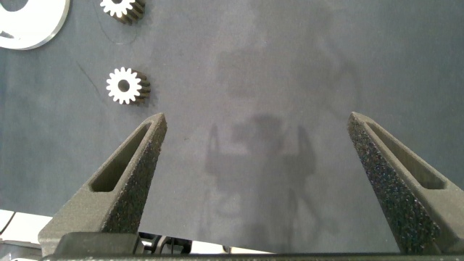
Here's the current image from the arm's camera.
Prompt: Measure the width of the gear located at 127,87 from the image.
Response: Roughly 4.4 centimeters

